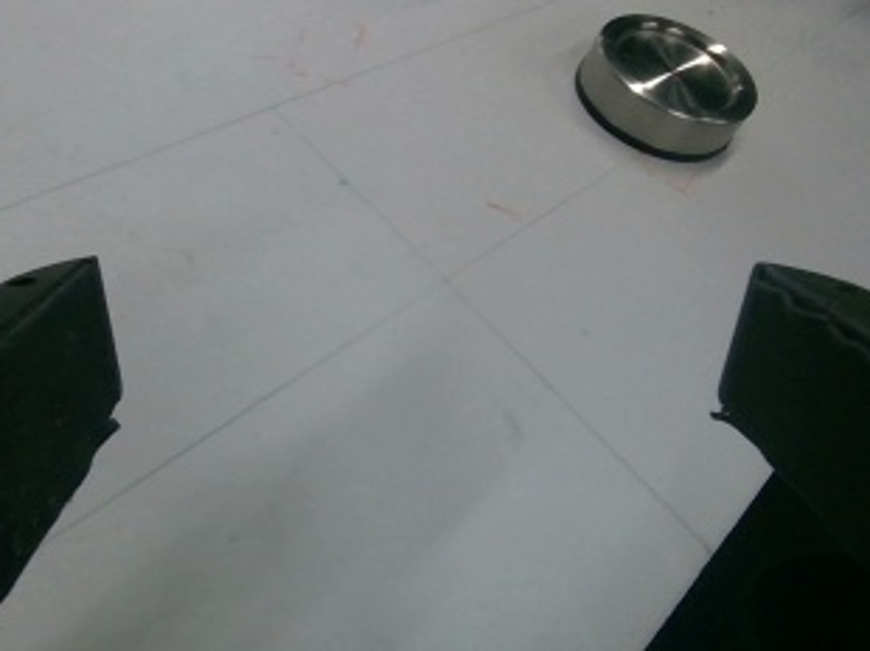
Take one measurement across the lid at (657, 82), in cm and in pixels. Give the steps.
True span ≈ 6.8 cm
Edge pixels: (596, 42), (734, 134)
Span in pixels = √((734 - 596)² + (134 - 42)²) = 166 px
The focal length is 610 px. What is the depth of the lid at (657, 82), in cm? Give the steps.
Depth = focal length × true span / span in pixels = 610 × 6.8 / 166 = 25.0 cm
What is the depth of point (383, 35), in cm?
25.7
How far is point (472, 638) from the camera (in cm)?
14.2
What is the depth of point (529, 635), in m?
0.14
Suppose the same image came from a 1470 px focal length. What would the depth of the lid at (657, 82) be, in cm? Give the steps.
Depth = focal length × true span / span in pixels = 1470 × 6.8 / 166 = 60.2 cm
